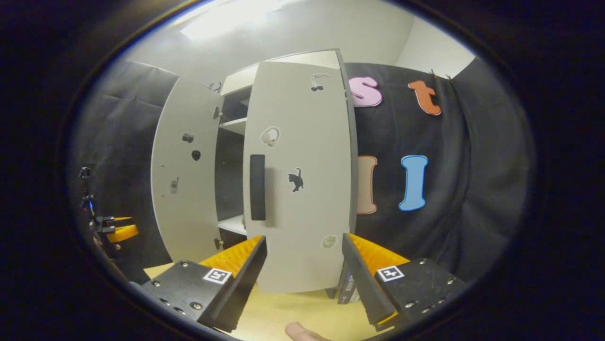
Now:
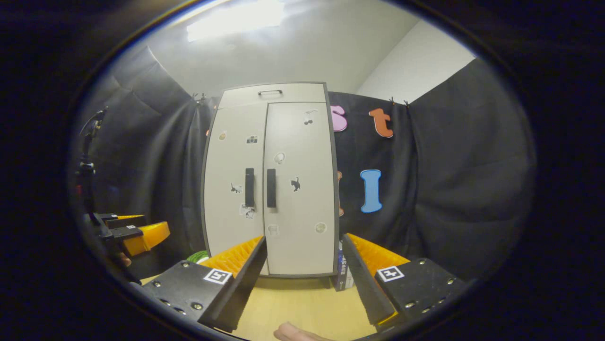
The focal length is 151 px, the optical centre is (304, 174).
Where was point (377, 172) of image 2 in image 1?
[423, 159]
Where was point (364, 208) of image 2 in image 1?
[402, 205]
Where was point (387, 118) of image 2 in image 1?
[432, 92]
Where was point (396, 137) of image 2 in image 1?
[445, 115]
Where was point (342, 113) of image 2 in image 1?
[374, 85]
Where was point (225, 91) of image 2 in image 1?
[227, 76]
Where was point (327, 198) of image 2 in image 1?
[340, 200]
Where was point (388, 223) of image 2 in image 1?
[428, 225]
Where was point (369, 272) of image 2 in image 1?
on the gripper
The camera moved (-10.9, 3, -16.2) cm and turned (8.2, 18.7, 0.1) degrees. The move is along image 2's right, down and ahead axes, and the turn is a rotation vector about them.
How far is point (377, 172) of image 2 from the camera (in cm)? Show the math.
Same point in image 1: (423, 159)
Lens distortion: too large to triangulate
Estimated depth ~ 92.1 cm
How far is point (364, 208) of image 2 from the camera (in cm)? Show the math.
Same point in image 1: (402, 205)
Lens distortion: too large to triangulate
Estimated depth ~ 89.1 cm
